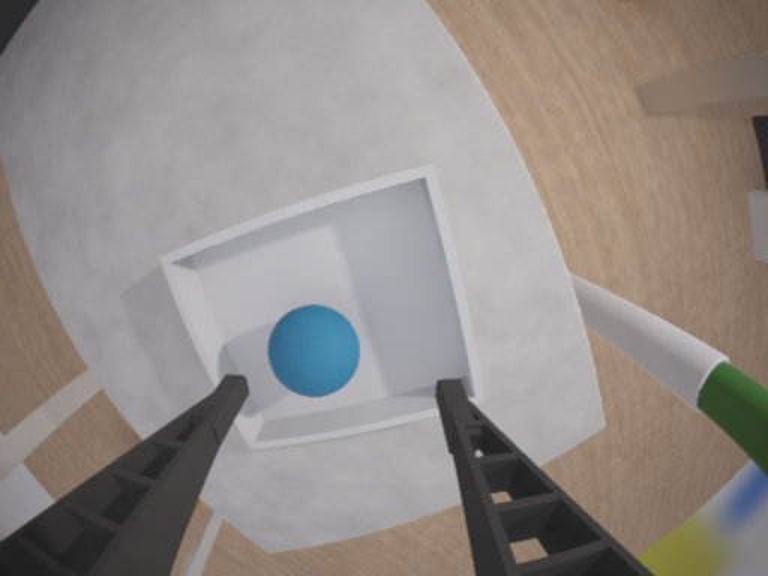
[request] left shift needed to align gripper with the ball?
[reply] Yes
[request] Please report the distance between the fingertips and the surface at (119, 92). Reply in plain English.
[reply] Looks like 13.1 inches.
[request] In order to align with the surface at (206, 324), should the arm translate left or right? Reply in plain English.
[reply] The answer is left.
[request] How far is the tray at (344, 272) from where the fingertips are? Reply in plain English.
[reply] About 5.9 inches straight-line.
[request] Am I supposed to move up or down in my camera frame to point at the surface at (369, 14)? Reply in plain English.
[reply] The gripper should go up.
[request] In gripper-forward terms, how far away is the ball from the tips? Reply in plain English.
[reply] 3.4 inches or so.
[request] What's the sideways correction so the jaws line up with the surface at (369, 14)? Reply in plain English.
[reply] 0.2 inches right or so.
